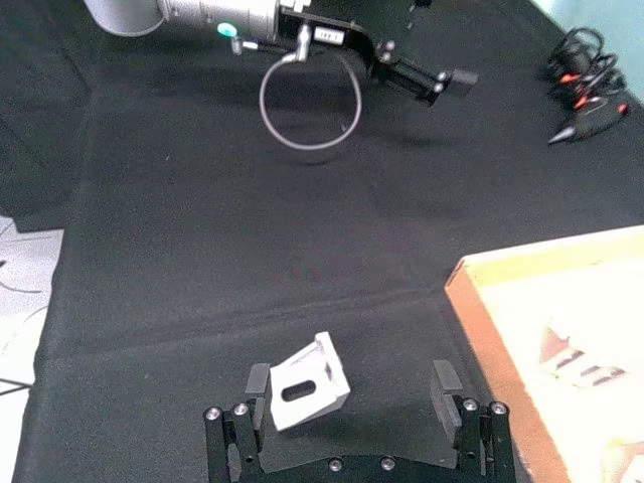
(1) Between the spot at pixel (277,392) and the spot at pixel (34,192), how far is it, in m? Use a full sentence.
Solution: Measured point to point, the spot at pixel (34,192) and the spot at pixel (277,392) are 1.149 metres apart.
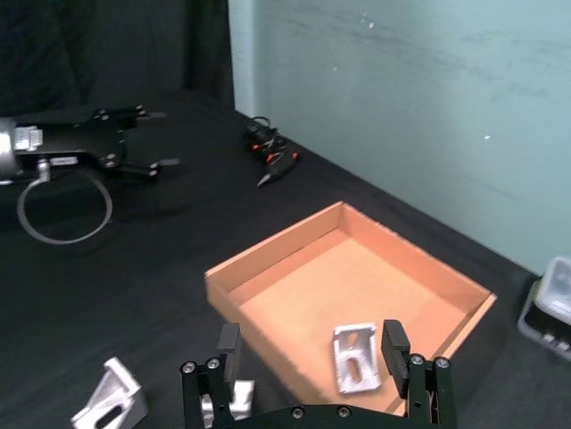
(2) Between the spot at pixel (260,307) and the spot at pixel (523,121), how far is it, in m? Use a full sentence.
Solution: Measured point to point, the spot at pixel (523,121) and the spot at pixel (260,307) are 0.570 metres apart.
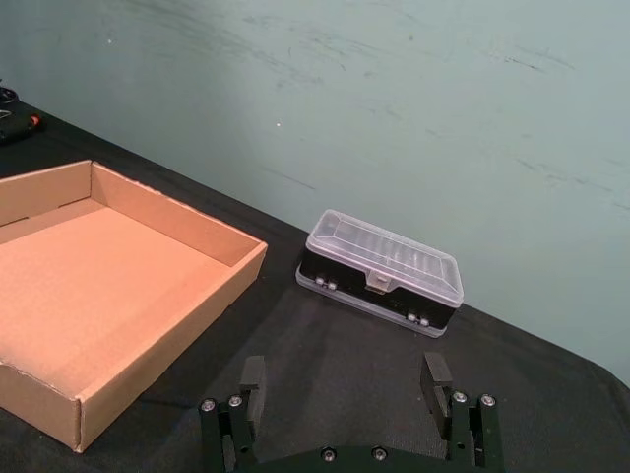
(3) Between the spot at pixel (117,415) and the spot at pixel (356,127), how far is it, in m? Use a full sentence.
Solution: Measured point to point, the spot at pixel (356,127) and the spot at pixel (117,415) are 0.576 metres apart.
